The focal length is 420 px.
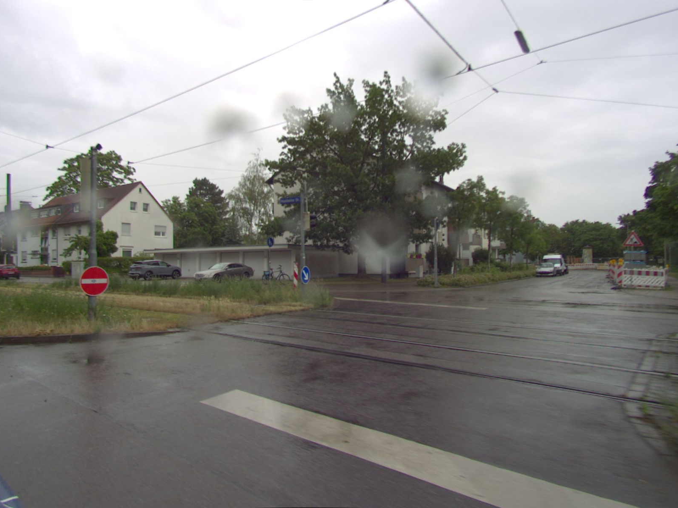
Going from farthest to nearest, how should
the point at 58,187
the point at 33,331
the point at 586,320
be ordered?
the point at 58,187, the point at 586,320, the point at 33,331

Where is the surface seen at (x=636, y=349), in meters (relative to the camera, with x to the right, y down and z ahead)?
(14.81, 4.63, 22.18)

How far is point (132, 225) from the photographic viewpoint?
159 ft

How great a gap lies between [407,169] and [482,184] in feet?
14.9

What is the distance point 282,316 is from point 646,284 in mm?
21245

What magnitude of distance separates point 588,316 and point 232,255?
27834mm

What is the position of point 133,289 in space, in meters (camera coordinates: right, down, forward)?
(-9.56, 1.62, 19.07)

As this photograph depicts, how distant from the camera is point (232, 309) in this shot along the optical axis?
12.8 metres

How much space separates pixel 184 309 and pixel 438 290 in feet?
48.0

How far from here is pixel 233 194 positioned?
52077mm

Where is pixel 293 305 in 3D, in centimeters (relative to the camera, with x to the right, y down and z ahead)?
(-148, 160, 1361)

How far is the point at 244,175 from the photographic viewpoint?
54831 millimetres

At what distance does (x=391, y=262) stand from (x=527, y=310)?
22.3 meters

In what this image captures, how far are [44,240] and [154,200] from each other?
630 inches

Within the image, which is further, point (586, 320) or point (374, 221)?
point (374, 221)

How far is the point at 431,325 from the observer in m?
9.55

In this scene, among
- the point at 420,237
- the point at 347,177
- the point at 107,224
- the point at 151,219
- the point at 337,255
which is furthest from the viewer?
the point at 151,219

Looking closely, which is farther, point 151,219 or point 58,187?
point 58,187

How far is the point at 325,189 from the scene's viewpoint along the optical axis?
2561cm

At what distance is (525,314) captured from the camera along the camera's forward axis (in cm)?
1119

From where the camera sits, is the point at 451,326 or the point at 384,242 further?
the point at 384,242

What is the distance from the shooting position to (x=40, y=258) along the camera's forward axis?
5261 centimetres

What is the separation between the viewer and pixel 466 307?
13.0 metres
